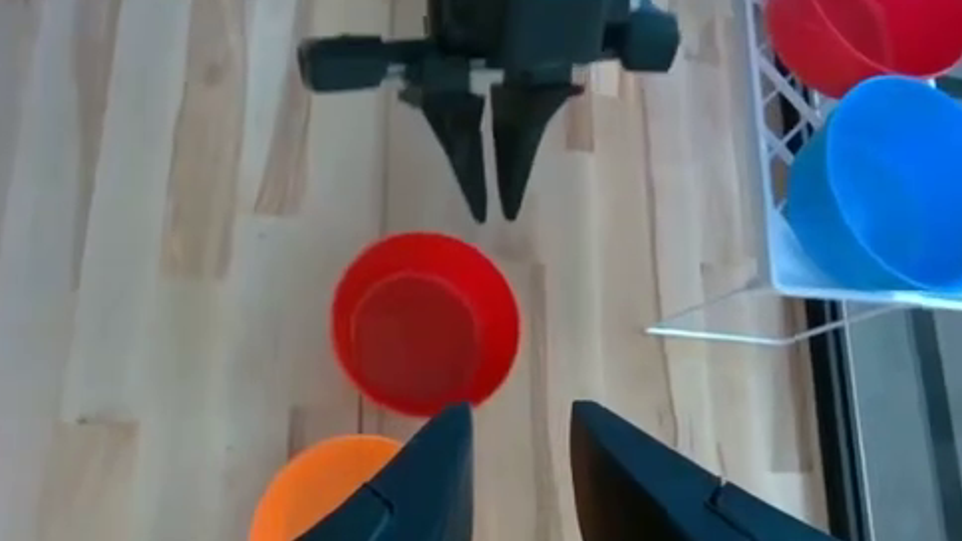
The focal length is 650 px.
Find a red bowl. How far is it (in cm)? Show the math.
Location: (426, 323)
Edges: (332, 325), (517, 325)
Span in the image = 517 - 332 = 185 px
Actual span ≈ 12.0 cm
Distance from the camera = focal length · actual span / span in the image = 650 · 12.0 / 185 = 42.2 cm
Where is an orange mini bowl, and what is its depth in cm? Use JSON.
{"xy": [338, 462], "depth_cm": 38.8}
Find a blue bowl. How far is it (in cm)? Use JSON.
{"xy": [899, 191], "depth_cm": 37.8}
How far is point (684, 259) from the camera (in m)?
0.515
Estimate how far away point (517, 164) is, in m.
0.346
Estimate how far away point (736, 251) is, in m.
0.529
